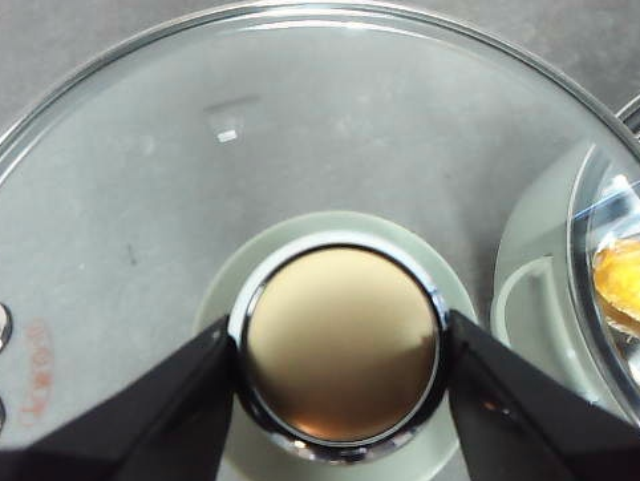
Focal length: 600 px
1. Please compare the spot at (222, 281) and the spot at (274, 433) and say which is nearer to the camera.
the spot at (274, 433)
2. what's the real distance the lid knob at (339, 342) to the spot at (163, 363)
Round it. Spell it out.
three centimetres
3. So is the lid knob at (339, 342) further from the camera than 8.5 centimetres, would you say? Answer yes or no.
yes
